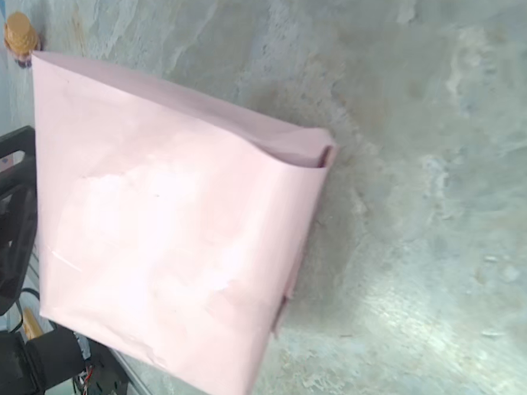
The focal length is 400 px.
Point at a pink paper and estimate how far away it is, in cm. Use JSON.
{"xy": [182, 184], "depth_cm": 16.7}
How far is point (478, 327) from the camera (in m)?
0.185
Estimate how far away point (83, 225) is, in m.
0.191
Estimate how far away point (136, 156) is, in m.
0.169
